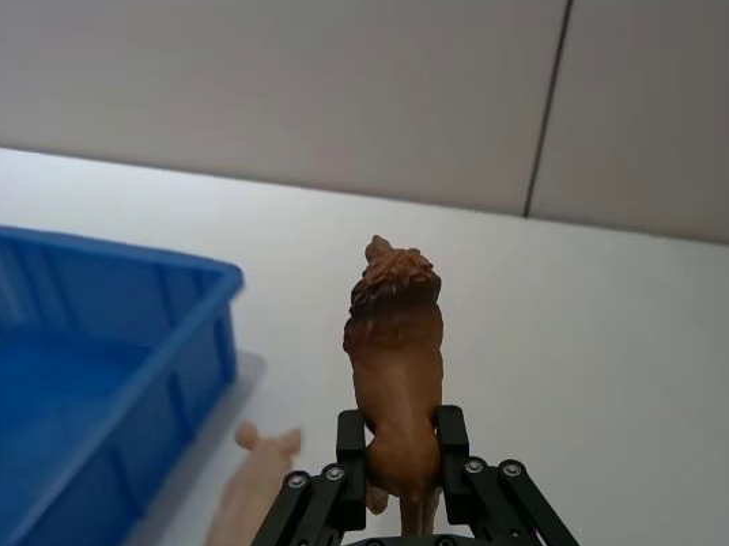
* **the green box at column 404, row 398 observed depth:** Not found.
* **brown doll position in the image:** column 395, row 349
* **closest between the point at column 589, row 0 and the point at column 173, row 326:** The point at column 173, row 326.
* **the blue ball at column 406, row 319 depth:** Not visible.
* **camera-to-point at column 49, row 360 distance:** 34 cm.
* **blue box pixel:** column 104, row 253
